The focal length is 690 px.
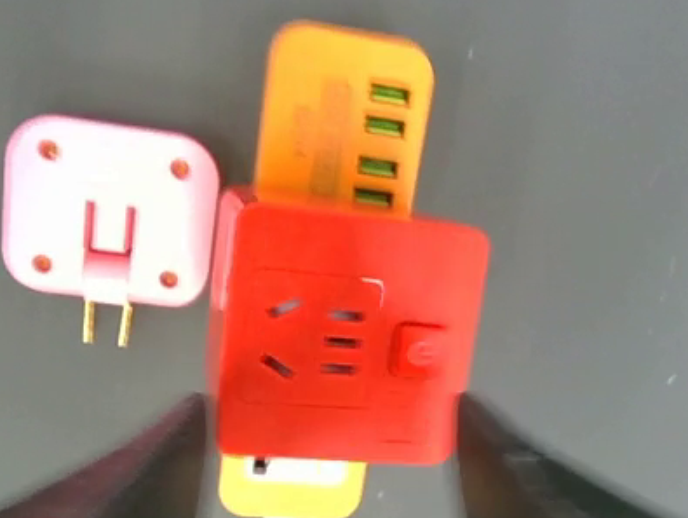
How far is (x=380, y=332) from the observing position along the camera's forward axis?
0.506 feet

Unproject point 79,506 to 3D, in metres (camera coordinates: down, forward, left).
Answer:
(0.031, 0.083, 0.033)

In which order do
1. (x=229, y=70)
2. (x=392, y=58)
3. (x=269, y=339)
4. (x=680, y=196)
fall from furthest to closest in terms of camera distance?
(x=680, y=196) > (x=229, y=70) > (x=392, y=58) > (x=269, y=339)

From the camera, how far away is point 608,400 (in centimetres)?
26.9

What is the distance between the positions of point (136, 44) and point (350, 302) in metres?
0.126

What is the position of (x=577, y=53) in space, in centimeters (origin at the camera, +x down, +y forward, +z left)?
(-7.1, 24.3, -8.1)

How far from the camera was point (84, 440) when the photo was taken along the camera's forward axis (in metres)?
0.245

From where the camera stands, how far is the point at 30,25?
219 millimetres

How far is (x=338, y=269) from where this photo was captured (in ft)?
0.495

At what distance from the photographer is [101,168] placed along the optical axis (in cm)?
21.4

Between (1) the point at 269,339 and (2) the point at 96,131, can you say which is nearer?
(1) the point at 269,339

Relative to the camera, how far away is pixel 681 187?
0.842ft

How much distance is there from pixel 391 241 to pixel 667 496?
0.210 m

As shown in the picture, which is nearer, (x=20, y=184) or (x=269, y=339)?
(x=269, y=339)

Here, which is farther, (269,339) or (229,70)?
(229,70)

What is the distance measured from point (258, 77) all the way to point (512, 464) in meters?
0.168

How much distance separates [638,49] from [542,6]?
0.039 m

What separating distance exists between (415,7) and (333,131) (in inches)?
2.32

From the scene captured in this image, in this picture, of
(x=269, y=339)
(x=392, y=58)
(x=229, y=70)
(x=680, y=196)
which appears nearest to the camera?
(x=269, y=339)

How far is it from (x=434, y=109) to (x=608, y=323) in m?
0.107

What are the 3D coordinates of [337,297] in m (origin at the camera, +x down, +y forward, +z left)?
(0.009, 0.152, 0.002)

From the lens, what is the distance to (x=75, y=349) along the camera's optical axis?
0.239 metres

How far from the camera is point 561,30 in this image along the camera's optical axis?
0.789 feet
